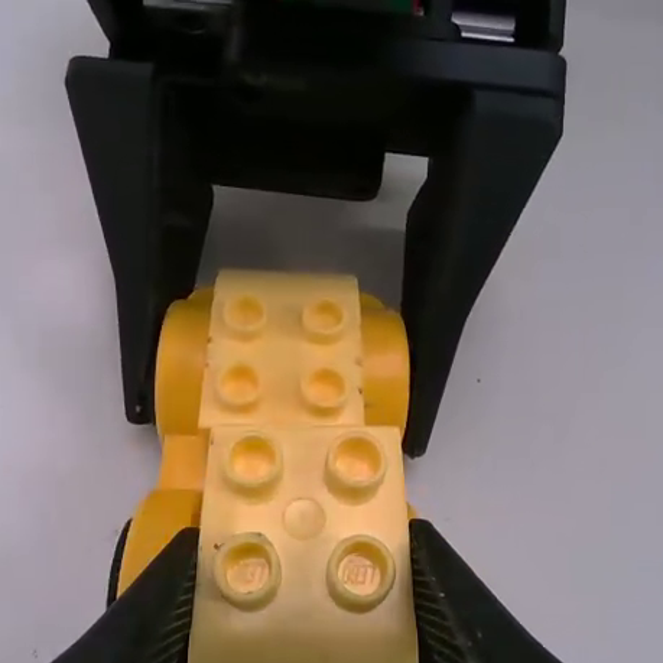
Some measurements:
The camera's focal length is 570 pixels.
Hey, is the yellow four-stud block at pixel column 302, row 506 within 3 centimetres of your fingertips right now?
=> Yes
